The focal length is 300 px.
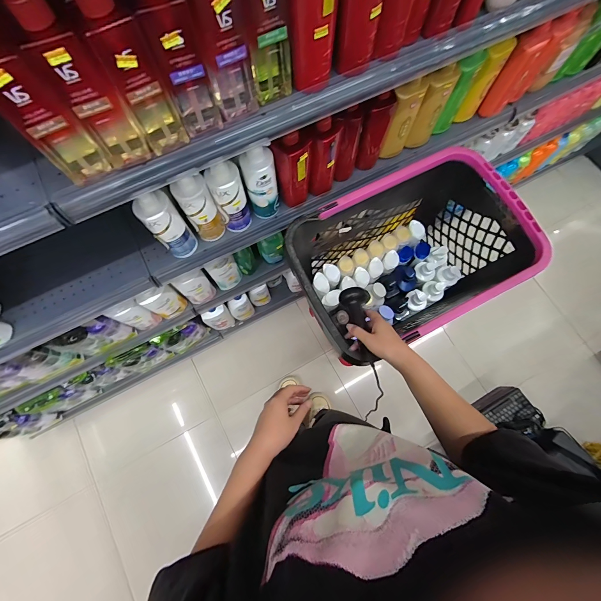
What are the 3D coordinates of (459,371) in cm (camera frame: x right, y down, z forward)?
(79.9, 35.6, 151.0)

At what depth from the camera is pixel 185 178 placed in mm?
615

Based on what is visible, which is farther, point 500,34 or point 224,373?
point 224,373

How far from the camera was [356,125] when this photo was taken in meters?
0.718

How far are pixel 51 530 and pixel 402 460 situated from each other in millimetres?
1921

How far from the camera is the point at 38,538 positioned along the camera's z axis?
1.406 metres

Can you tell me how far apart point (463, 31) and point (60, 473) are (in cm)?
222.1

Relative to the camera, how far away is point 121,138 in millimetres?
456

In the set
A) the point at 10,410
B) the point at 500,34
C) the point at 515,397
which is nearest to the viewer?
the point at 500,34

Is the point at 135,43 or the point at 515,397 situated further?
the point at 515,397

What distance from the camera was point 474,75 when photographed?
0.724 metres

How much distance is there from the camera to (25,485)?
4.678 feet

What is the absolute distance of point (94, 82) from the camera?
0.364m

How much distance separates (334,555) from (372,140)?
84.9cm

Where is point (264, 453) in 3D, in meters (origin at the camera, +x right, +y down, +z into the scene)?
(-0.058, 0.242, 0.474)

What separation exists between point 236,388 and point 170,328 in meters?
0.484

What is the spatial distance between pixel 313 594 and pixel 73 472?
6.017 ft

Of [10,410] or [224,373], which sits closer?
[10,410]

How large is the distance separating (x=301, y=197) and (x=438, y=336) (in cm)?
108.7

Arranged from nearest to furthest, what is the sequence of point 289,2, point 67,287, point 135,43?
point 135,43 < point 289,2 < point 67,287

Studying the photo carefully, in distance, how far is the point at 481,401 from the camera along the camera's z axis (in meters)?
1.378

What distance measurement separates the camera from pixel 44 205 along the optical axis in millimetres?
461

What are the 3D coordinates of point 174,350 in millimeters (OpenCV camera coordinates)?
(-543, 218, 1297)
